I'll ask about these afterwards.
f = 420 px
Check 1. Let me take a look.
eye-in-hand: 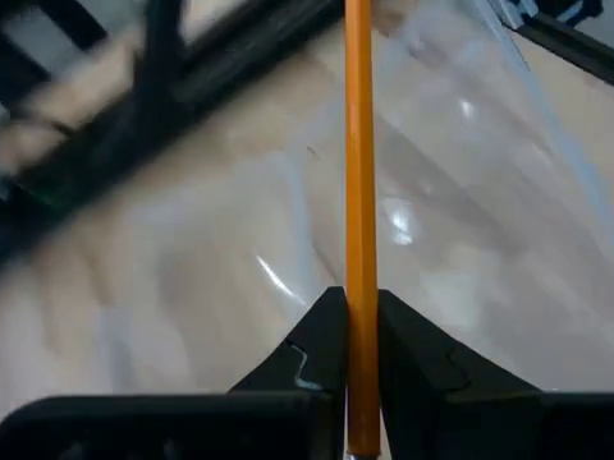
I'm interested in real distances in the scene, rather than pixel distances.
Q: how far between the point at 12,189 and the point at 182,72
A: ~15.2 cm
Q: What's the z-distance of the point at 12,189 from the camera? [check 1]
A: ~30.9 cm
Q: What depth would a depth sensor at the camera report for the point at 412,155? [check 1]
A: ~23.3 cm
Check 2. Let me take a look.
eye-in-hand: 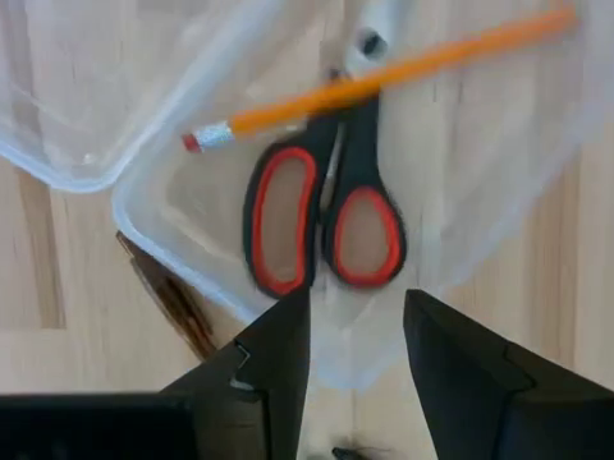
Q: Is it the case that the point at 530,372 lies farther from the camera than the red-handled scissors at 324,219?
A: No
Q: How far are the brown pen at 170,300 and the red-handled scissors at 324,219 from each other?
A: ~8.1 cm
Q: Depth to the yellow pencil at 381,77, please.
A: ~18.9 cm
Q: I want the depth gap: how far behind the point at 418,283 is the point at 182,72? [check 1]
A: ~11.3 cm
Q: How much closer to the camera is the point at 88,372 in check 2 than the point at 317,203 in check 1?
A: 4.3 cm
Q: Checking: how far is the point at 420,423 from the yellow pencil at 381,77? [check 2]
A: ~17.9 cm
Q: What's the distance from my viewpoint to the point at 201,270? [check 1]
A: ~24.4 cm
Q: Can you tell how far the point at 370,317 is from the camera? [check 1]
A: ~8.7 cm
